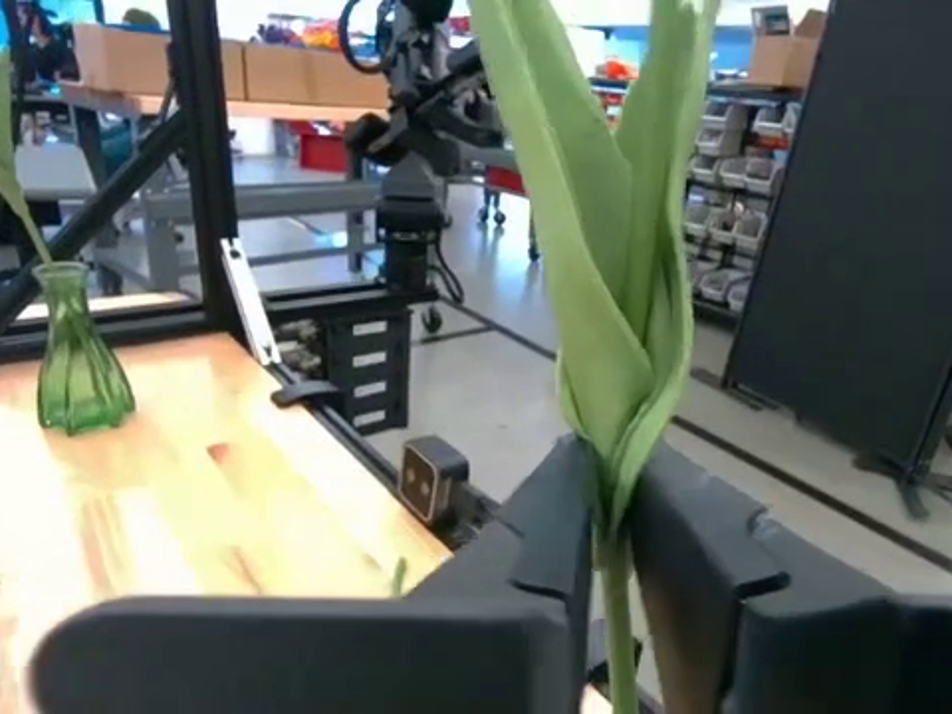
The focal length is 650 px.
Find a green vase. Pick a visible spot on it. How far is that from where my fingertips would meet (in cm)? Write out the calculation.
Where the fingertips would meet: at (608, 476), depth ≈ 11.0 cm
Green vase: at (82, 383), depth ≈ 51.5 cm
Forward = object depth - fingertip depth = 51.5 - 11.0 = 40.5 cm
Right of the fingertips ≈ -38.8 cm
Down from the fingertips ≈ -0.3 cm
Straight-line distance = sqrt(forward^2 + right^2 + down^2) = sqrt(40.5^2 + (-38.8)^2 + (-0.3)^2) = 56.1 cm
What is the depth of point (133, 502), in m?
0.44
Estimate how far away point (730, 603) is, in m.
0.06
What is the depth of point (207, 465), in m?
0.50
